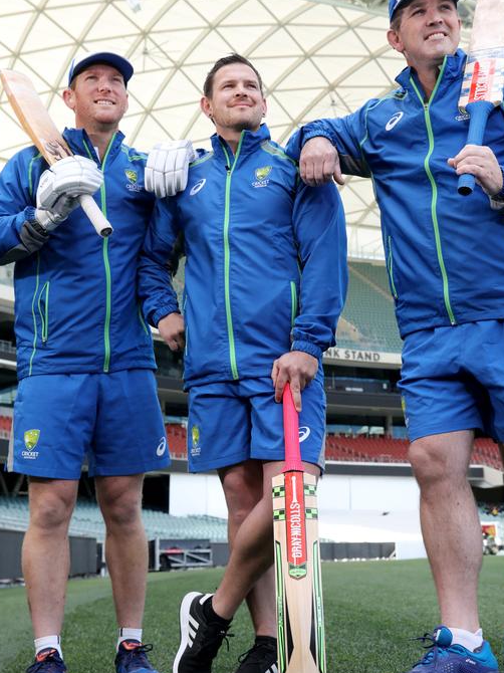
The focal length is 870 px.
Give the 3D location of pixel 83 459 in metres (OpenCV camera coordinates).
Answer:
(-0.77, 0.56, 4.05)

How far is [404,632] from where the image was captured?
18.2 feet

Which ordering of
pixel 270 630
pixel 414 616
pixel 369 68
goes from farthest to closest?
pixel 369 68
pixel 414 616
pixel 270 630

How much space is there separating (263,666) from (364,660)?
905mm

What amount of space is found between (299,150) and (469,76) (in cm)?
81

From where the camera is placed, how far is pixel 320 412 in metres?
3.67

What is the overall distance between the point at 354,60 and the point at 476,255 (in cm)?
2900

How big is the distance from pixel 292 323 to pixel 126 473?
1.05 meters

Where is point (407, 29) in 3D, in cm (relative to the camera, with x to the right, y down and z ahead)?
(67, -132, 369)

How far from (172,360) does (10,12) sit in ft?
68.7

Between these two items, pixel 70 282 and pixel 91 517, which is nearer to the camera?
pixel 70 282

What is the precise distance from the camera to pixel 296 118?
3377 centimetres

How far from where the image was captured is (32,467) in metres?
3.81

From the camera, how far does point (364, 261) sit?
4895 centimetres

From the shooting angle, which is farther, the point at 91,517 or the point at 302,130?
the point at 91,517

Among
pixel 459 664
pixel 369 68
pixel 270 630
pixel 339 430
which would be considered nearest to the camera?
pixel 459 664

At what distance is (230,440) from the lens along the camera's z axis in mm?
3642

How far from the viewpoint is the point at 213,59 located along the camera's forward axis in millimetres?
30152

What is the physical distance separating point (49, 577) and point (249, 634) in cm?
234

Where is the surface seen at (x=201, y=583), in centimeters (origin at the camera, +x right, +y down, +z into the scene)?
(-74, 360, 1294)

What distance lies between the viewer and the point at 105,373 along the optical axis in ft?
13.2

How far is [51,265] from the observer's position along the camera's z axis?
163 inches
